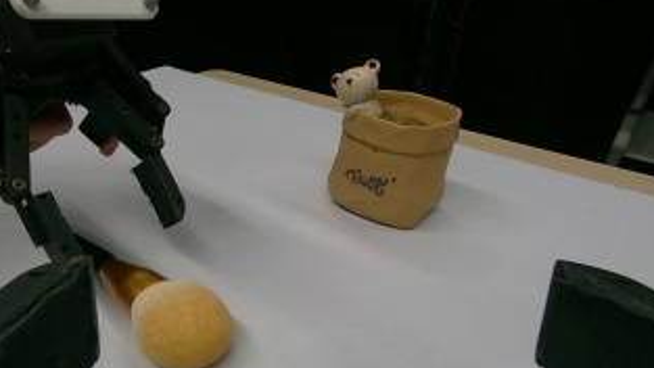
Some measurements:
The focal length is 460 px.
Does the tan bag-shaped holder at <395, 147> measure less than 15 centimetres from side to side? (Y/N) Answer: Y.
